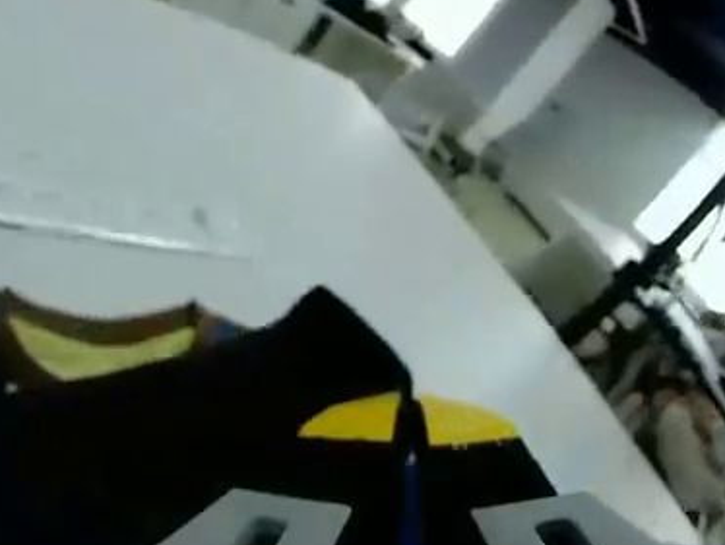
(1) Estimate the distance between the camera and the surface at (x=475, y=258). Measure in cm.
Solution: 57.2 cm
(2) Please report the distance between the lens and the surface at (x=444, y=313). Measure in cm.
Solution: 42.1 cm
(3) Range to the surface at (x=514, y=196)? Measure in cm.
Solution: 422.3 cm
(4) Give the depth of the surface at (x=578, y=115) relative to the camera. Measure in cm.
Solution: 378.6 cm
